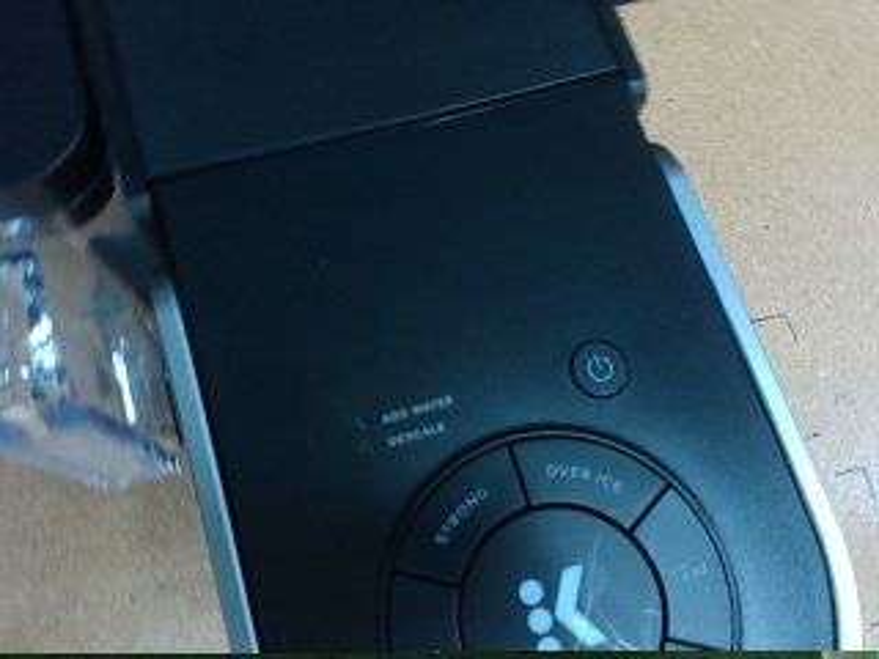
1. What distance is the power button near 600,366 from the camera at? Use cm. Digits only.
17.3
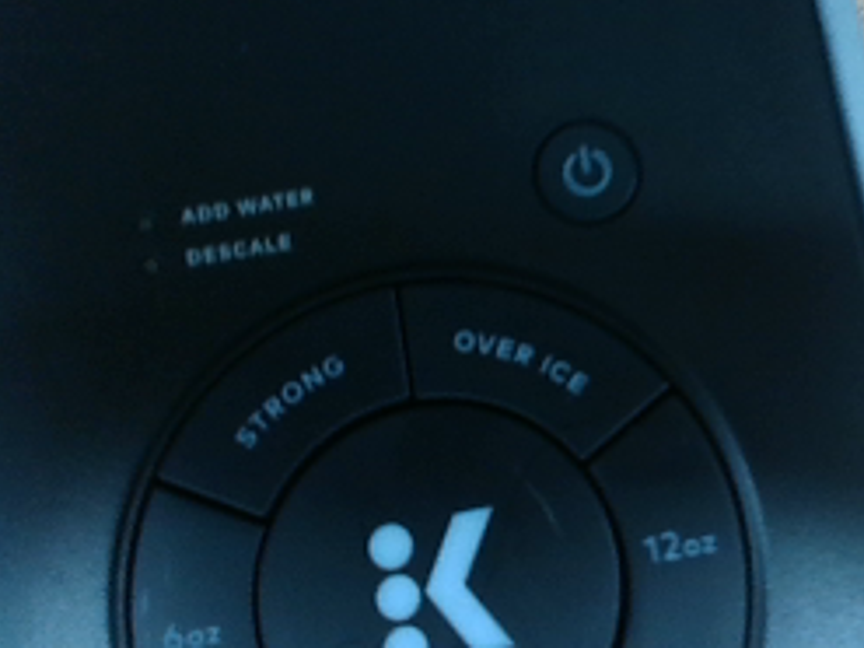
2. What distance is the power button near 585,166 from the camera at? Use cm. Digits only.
12.3
